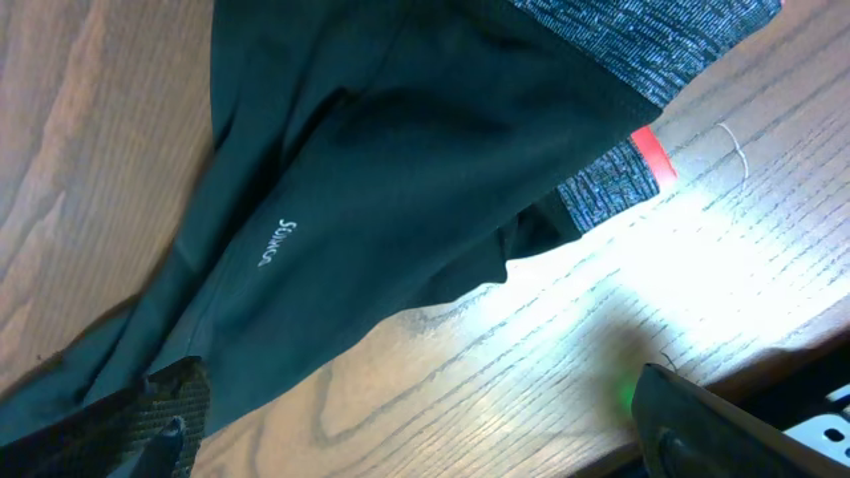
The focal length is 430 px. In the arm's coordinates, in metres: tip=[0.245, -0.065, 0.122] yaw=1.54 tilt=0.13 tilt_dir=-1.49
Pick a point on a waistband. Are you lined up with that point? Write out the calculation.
Waistband: pixel (624, 179)
Where the gripper would land: (450, 224)
Offset right in the picture ≈ 0.069 m
Offset up in the picture ≈ 0.019 m
Picture right, in the arm's axes = (cos(yaw), sin(yaw)) = (cos(1.54), sin(1.54)) = (0.031, 1.000)
Picture up, in the arm's axes = (-sin(yaw), cos(yaw)) = (-1.000, 0.031)
Move = offset right · picture right + offset up · picture up = 0.069 · (0.031, 1.000) + 0.019 · (-1.000, 0.031) = (-0.017, 0.070) m
Goal = tip + move = (0.245, -0.065) + (-0.017, 0.070) = (0.228, 0.005) m
Length of the move = √((-0.017)² + 0.070²) = 0.072 m
Lined up (within 0.02 m)? 0.072 ≥ 0.02, so no
